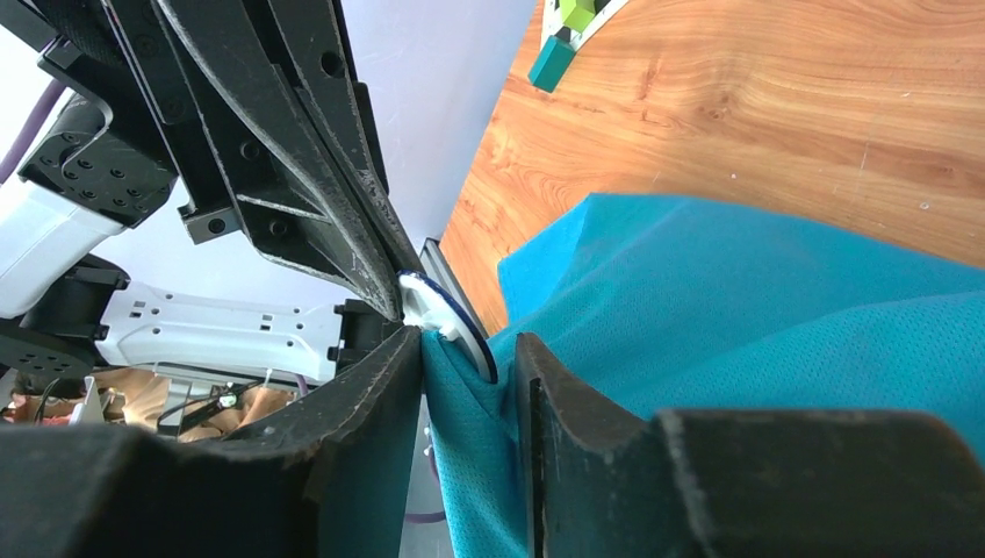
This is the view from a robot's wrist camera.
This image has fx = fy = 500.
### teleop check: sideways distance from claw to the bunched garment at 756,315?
right by 5.3 inches

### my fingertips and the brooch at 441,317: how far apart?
0.6 inches

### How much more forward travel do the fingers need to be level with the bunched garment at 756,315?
2.2 inches

